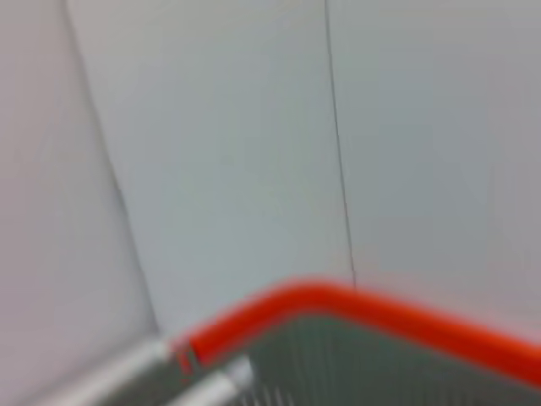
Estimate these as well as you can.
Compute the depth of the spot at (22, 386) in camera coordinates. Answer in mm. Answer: 673 mm, roughly.
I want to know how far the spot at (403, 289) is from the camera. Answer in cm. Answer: It's roughly 40.1 cm from the lens.
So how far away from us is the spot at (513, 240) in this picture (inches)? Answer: Somewhere near 12.6 in.
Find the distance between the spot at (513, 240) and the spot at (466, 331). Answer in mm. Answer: It comes to 78 mm.
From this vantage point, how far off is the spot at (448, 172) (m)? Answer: Its depth is about 0.336 m.
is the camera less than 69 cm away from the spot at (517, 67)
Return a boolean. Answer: True
